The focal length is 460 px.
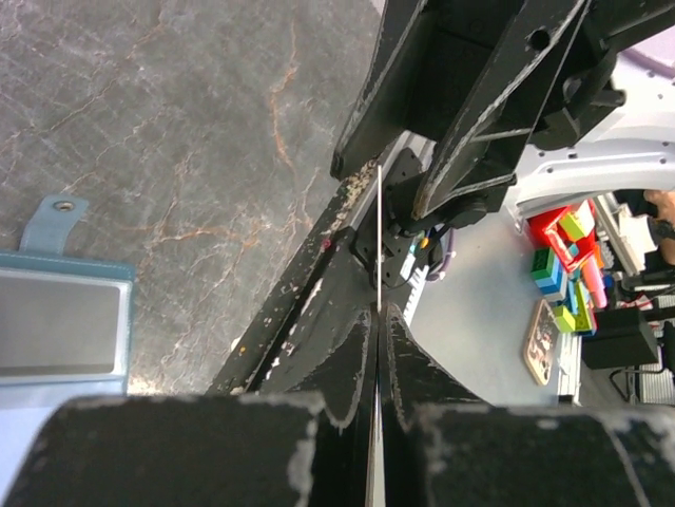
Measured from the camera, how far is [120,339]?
0.989 feet

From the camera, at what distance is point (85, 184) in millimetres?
321

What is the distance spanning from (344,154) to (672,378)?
4.07m

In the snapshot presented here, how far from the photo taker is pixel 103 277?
12.08 inches

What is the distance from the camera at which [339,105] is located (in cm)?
53.1

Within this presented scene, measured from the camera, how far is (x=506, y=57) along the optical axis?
165 mm

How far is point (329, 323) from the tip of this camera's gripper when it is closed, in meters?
0.29

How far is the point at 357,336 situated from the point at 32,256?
255 millimetres

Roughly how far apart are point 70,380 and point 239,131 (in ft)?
0.79

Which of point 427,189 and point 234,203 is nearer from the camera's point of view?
point 427,189

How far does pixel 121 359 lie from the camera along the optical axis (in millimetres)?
299

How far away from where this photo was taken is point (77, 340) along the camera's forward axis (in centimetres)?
28.5

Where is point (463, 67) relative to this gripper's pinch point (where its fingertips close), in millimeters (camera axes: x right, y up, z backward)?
(42, 101, -48)

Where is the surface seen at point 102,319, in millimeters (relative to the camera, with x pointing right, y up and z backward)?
(-144, -41, -297)

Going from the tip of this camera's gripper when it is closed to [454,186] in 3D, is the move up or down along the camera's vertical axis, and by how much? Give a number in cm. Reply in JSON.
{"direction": "up", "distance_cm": 4.7}

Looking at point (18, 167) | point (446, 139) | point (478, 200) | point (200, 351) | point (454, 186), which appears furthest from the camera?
point (478, 200)

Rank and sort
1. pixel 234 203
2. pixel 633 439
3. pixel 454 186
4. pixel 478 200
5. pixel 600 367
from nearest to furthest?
pixel 633 439
pixel 454 186
pixel 234 203
pixel 478 200
pixel 600 367

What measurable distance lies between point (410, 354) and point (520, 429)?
6.6 centimetres

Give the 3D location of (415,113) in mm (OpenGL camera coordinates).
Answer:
(36, 65, -209)

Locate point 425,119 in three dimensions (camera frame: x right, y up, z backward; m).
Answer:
(0.042, 0.063, -0.212)

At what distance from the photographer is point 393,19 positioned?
0.586 ft

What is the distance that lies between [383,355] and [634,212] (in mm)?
1617

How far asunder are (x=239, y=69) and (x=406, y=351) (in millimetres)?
408

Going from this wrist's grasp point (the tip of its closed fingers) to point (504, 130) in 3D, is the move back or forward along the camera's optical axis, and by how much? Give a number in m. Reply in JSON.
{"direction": "forward", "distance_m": 0.044}

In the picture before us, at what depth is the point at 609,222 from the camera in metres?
1.17

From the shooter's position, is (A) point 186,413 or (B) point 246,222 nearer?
(A) point 186,413

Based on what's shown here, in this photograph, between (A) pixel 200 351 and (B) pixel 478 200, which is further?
(B) pixel 478 200
